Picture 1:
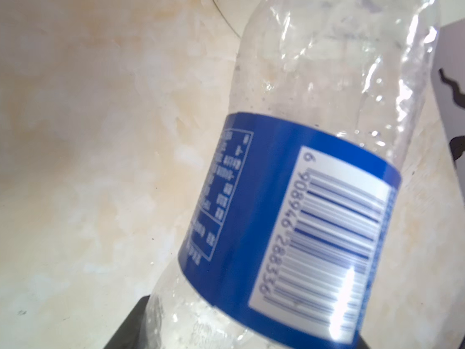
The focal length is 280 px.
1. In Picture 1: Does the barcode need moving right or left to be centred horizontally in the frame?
left
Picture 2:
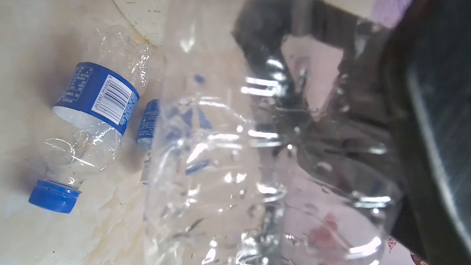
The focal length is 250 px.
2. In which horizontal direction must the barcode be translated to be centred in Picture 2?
right
